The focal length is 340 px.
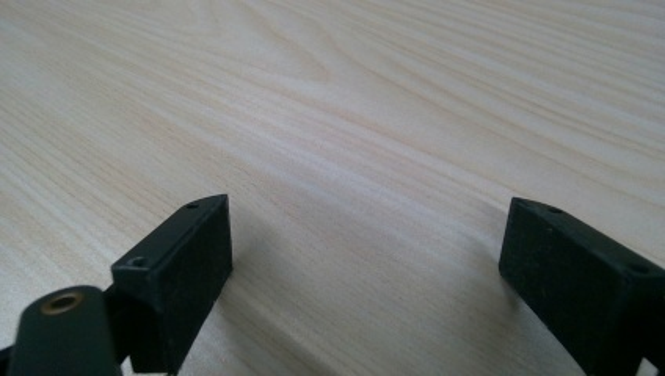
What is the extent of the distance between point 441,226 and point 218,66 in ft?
0.362

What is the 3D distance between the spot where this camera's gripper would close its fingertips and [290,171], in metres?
0.027

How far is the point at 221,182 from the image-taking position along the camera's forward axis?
11.8 centimetres

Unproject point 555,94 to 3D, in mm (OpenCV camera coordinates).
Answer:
(91, -38, 137)

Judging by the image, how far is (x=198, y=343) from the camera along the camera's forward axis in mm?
94

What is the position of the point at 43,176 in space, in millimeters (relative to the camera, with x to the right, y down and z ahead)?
(-102, -4, 119)

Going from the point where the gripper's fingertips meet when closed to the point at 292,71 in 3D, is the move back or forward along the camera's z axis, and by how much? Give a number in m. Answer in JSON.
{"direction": "forward", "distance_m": 0.030}

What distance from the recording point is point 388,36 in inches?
6.03

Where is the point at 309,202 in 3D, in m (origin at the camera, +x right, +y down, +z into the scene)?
(-0.007, 0.005, 0.114)

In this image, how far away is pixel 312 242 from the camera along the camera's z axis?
0.108 meters

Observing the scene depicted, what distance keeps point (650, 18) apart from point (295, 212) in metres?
0.188

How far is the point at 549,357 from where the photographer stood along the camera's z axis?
0.301 ft

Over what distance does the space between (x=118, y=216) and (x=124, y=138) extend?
32 mm

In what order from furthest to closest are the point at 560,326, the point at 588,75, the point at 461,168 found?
the point at 588,75
the point at 461,168
the point at 560,326

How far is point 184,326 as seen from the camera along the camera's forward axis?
0.065 meters

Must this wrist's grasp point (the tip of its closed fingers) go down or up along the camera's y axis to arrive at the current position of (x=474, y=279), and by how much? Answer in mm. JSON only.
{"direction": "down", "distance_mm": 21}

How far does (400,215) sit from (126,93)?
11.9 cm

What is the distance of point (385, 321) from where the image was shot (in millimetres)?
97

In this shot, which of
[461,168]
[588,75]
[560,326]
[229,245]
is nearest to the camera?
[560,326]

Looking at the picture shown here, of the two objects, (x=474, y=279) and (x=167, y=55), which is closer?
(x=474, y=279)

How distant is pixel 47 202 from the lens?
11.4 centimetres

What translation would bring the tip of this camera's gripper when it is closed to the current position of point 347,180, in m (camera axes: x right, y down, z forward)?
(-0.003, -0.009, 0.006)

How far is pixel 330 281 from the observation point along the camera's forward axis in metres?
0.102

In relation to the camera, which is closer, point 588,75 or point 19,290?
point 19,290

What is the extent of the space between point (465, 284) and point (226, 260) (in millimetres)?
69

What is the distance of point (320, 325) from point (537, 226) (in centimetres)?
6.1
